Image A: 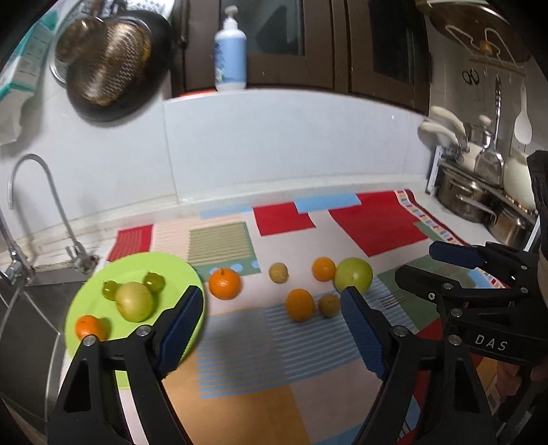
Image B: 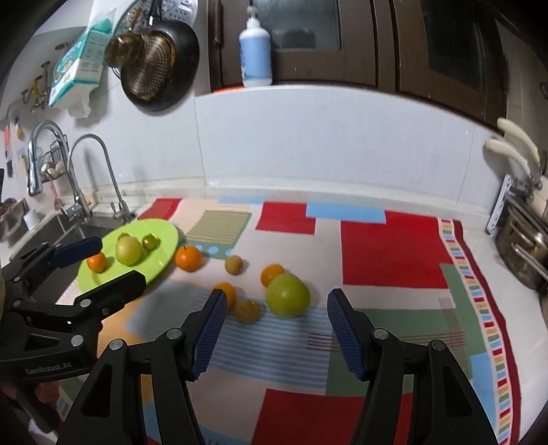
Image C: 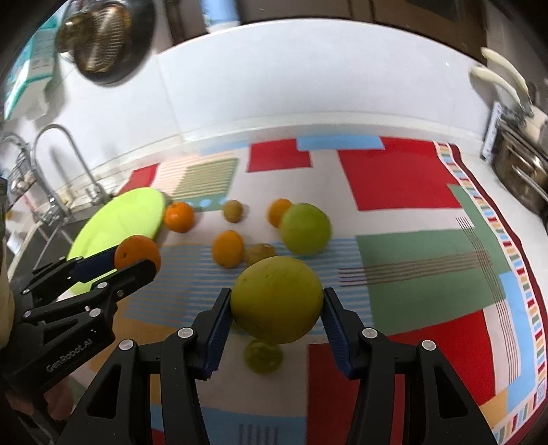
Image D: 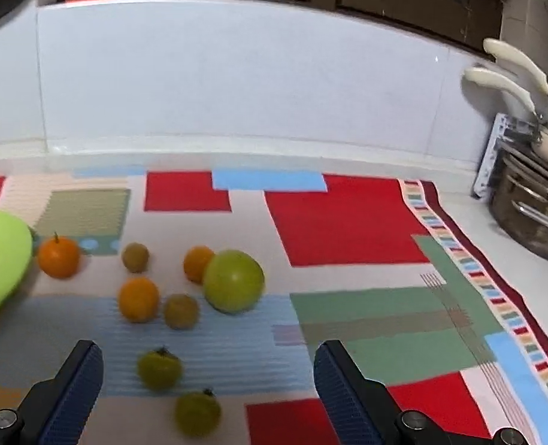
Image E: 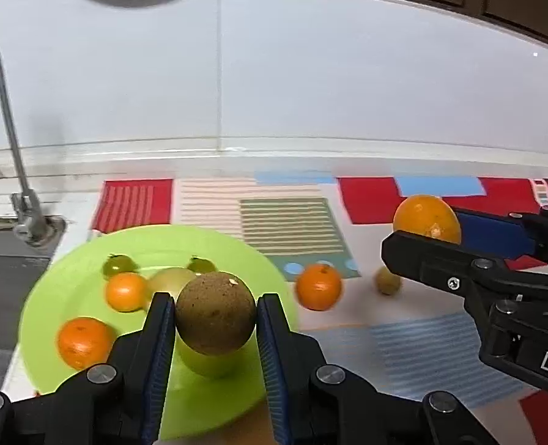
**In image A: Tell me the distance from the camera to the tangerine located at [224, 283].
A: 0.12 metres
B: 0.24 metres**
B

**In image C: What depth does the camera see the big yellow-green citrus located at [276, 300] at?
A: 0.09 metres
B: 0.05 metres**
A

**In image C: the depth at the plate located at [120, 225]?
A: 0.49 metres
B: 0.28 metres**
B

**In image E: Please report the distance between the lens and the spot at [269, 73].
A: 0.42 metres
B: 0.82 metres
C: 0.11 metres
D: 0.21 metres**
A

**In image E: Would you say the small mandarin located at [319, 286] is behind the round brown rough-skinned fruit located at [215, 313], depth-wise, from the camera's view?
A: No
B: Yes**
B

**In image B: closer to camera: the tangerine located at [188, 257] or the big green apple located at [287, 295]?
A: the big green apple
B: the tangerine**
A

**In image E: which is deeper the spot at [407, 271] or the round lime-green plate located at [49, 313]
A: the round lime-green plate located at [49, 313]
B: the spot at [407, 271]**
A

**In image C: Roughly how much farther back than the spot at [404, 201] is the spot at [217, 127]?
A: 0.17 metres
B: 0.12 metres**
B

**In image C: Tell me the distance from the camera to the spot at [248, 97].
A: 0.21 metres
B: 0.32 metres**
B

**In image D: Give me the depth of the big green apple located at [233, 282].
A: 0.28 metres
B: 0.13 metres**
A

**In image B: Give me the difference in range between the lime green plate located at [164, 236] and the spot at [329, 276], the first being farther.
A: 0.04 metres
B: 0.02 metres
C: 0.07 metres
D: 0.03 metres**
C

